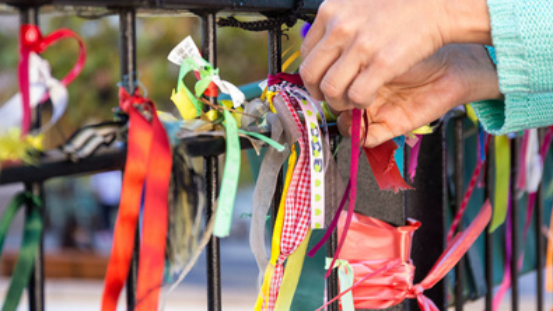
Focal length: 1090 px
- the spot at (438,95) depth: 1.042 m
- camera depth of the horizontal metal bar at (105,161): 0.836 m
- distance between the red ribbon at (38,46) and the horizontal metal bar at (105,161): 0.101 m
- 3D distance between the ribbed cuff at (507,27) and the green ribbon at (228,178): 0.276 m
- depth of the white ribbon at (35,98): 0.801 m
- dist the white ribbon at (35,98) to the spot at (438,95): 0.410 m
